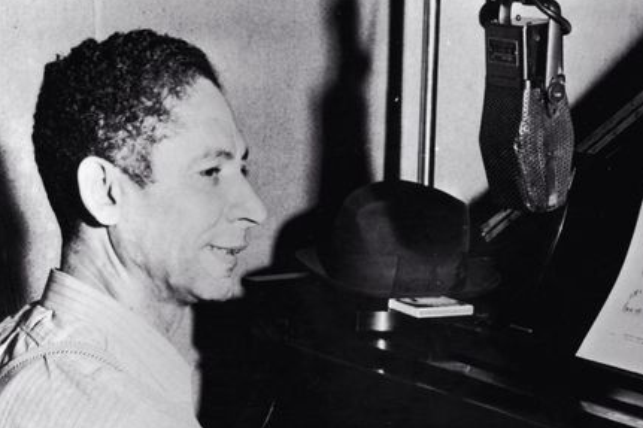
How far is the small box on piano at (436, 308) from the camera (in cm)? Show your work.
Edge pixels: (388, 307), (474, 307)
Physical size ≈ 15.2 cm
Size in the image = 474 - 388 = 86 px
Focal length ≈ 1160 px
Distance from the camera = focal length × physical size / size in the image = 1160 × 15.2 / 86 = 205.0 cm
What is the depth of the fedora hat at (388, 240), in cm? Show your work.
Edge pixels: (303, 259), (491, 259)
Physical size ≈ 34.3 cm
Size in the image = 491 - 303 = 188 px
Distance from the camera = focal length × physical size / size in the image = 1160 × 34.3 / 188 = 211.6 cm
